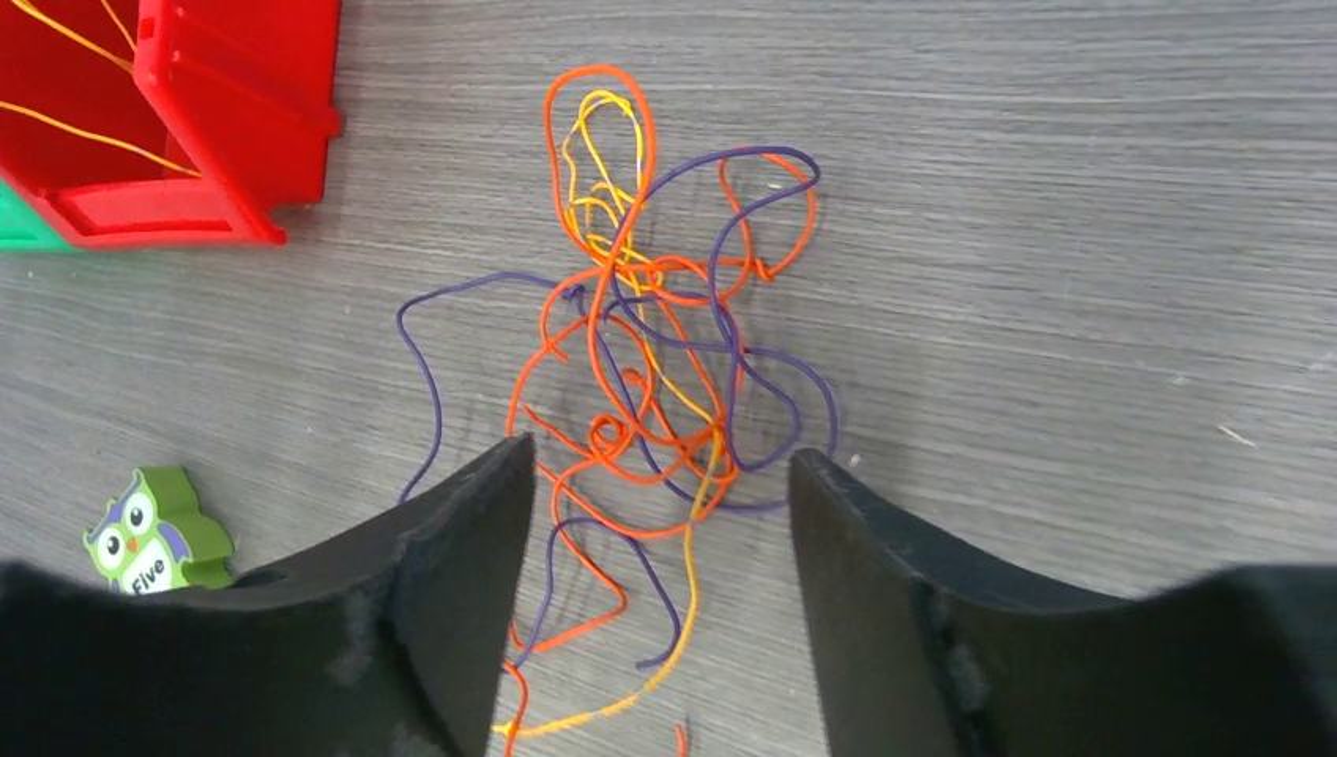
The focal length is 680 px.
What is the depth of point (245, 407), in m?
0.297
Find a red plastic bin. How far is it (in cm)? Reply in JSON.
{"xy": [219, 106], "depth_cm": 23.5}
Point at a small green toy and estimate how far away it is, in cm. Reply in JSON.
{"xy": [160, 548], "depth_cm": 28.3}
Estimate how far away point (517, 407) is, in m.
0.248
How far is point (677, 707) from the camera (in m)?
0.219
